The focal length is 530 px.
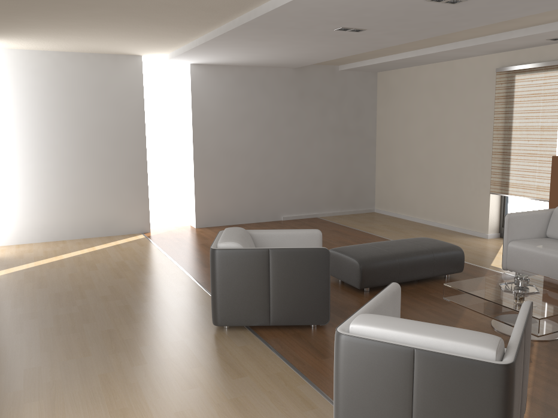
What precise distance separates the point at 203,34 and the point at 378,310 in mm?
4310

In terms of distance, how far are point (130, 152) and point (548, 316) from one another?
19.8ft

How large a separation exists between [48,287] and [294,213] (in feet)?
15.1

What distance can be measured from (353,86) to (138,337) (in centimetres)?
650

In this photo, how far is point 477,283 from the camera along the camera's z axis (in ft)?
13.9

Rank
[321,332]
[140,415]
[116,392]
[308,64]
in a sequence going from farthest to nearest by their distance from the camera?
[308,64]
[321,332]
[116,392]
[140,415]

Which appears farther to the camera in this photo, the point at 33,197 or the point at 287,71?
the point at 287,71

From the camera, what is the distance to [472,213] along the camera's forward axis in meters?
7.58

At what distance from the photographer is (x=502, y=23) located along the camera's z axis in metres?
5.39

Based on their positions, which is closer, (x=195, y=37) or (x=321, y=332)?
(x=321, y=332)

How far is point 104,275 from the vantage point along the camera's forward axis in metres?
5.73

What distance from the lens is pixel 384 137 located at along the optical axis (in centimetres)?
936

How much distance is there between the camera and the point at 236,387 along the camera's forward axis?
10.6ft

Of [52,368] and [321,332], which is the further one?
[321,332]

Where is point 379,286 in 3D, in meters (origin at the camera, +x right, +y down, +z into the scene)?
(1.00, 0.76, 5.23)

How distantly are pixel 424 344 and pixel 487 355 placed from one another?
0.25 meters

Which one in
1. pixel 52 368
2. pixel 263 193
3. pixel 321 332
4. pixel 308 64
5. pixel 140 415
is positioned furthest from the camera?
pixel 263 193

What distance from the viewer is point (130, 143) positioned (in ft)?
25.5

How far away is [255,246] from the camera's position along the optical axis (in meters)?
4.70

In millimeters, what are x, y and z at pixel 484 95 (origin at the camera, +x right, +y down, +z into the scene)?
(2820, -1559, 7228)

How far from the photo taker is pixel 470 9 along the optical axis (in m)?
4.35

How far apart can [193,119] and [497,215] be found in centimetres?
466

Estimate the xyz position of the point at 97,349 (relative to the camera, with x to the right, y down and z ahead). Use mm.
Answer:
(-1291, 1004, 3812)
